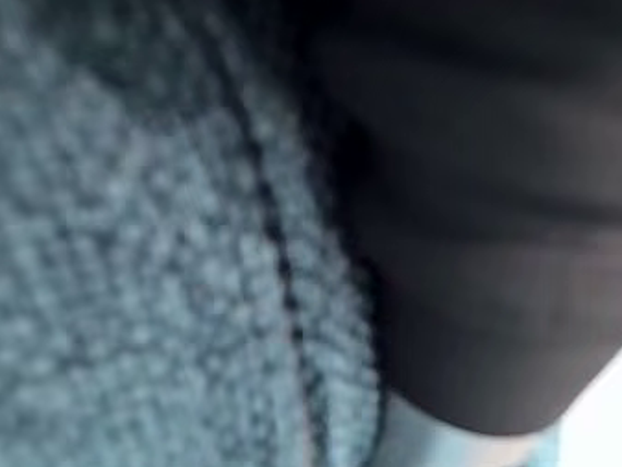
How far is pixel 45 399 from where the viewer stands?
0.05 metres

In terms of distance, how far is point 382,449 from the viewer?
78 millimetres

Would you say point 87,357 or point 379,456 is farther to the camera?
point 379,456

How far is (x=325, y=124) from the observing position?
72mm

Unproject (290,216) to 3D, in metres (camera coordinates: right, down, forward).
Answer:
(-0.002, -0.002, 0.068)

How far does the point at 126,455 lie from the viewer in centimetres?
5.7

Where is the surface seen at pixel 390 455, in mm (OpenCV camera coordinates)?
(12, 33, 78)

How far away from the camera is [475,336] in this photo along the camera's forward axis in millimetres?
65

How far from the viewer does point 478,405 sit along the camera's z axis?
6.9 centimetres

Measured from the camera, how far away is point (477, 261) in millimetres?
62

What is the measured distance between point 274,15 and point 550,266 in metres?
0.04

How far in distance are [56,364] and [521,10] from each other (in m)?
0.05

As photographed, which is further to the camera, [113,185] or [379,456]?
[379,456]

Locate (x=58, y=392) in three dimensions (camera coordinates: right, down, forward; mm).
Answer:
(-25, 15, 53)

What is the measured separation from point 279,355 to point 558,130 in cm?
3.8

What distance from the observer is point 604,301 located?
62 mm

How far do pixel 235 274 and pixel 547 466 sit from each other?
0.06 meters

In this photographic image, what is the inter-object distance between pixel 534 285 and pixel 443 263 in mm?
10

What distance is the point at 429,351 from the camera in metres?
0.07
